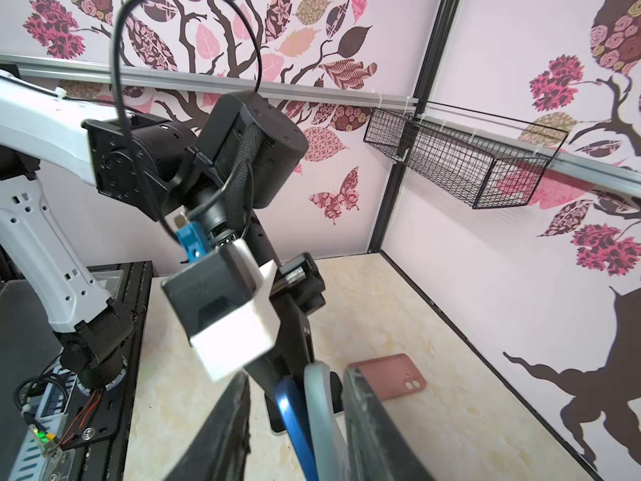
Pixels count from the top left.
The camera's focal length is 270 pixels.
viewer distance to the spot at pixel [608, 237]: 501 millimeters
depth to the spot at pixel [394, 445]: 65 millimeters
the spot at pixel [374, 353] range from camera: 610 millimeters
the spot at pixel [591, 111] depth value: 494 millimeters
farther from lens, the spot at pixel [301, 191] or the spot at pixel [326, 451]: the spot at pixel [301, 191]
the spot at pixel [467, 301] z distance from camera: 731 millimeters
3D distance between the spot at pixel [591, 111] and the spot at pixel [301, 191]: 600 millimeters
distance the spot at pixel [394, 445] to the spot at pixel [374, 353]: 583 millimeters
